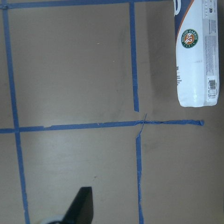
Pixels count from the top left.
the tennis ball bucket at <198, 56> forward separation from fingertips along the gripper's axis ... 21.3 centimetres
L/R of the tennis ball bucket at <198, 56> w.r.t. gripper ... Right
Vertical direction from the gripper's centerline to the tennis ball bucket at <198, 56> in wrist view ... Up
